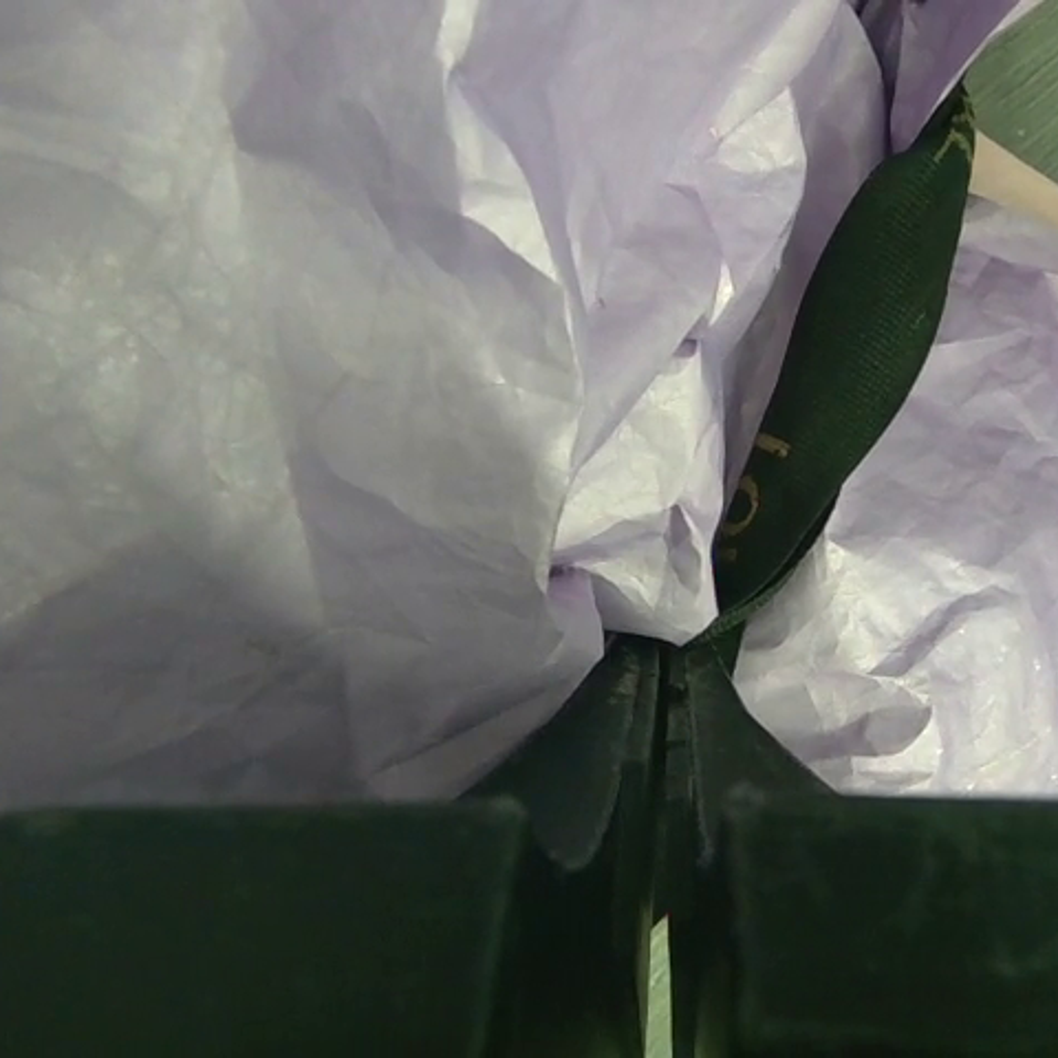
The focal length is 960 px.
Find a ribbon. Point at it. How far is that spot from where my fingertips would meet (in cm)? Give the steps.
Where the fingertips would meet: at (656, 649), depth ≈ 14.9 cm
Ribbon: at (840, 353), depth ≈ 14.9 cm
Forward = object depth - fingertip depth = 14.9 - 14.9 = 0.0 cm
Right of the fingertips ≈ 2.9 cm
Down from the fingertips ≈ -4.6 cm
Total distance = √(forward² + right² + down²) = √(0.0² + 2.9² + (-4.6)²) = 5.4 cm
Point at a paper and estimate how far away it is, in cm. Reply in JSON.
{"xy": [179, 397], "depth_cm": 12.2}
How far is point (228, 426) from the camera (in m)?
0.126
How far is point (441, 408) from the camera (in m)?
0.132
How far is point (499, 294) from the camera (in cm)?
13.0
